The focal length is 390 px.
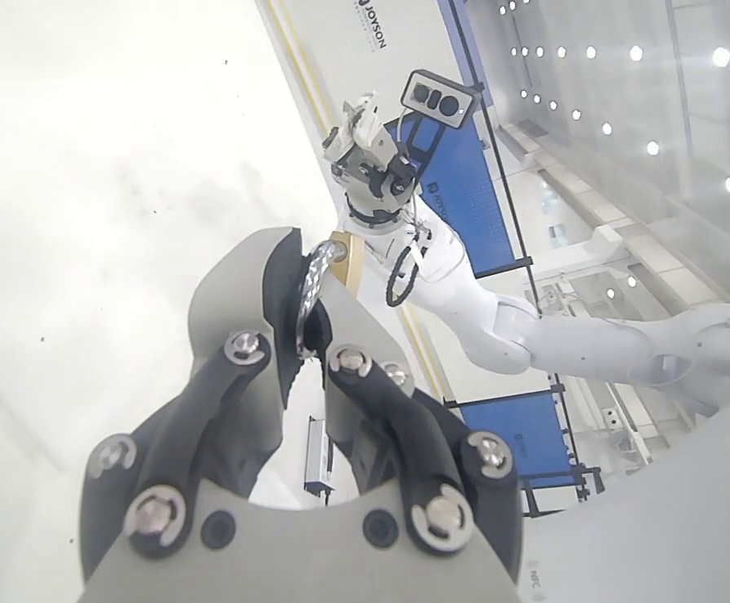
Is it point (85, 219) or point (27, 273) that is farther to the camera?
point (85, 219)

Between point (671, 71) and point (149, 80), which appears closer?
point (149, 80)

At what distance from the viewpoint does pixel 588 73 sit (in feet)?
18.01

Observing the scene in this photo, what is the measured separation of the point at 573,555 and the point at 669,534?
90mm

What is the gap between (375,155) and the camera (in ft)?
0.96

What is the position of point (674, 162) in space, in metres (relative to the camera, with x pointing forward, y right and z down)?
(4.967, 3.793, -1.695)

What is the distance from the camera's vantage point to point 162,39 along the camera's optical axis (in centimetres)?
33.6

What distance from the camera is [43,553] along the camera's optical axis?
0.18m

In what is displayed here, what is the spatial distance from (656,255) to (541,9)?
393.9 cm

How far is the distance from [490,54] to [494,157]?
4.43 meters

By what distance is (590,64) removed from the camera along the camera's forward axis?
5398 mm

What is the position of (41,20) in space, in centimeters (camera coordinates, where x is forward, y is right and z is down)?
(21.4, -22.1, -19.2)

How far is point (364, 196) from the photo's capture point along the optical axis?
0.35 metres

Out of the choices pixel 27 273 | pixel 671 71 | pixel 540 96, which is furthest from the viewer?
pixel 540 96

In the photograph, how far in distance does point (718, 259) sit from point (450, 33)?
4.50m

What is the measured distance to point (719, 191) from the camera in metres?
4.54

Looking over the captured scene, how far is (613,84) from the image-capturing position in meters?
5.22

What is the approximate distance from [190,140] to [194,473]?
0.37 m

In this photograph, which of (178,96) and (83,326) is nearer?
(83,326)

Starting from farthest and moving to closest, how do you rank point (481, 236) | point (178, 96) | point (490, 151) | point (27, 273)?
point (481, 236) → point (490, 151) → point (178, 96) → point (27, 273)

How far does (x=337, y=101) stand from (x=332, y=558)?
324.6cm

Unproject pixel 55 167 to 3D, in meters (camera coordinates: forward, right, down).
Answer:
(0.211, -0.193, -0.083)

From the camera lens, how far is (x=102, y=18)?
0.874 feet
